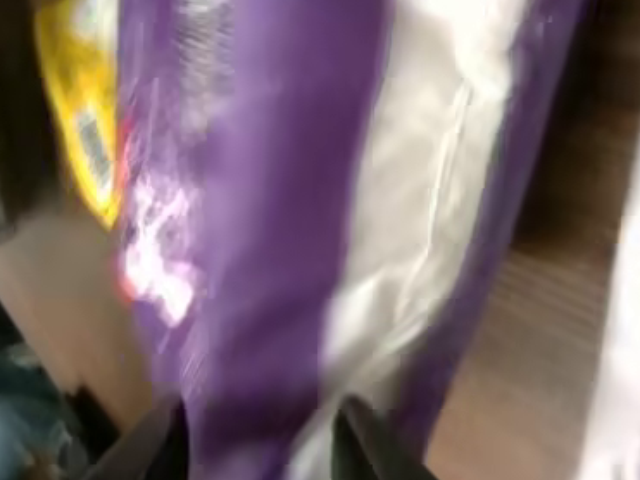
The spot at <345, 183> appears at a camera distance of 0.11 metres.
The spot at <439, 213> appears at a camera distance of 0.12 metres.
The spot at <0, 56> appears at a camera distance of 0.38 metres.
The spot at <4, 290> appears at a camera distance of 0.61 metres.
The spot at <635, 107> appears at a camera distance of 0.13 metres.
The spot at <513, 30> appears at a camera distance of 0.12 metres.
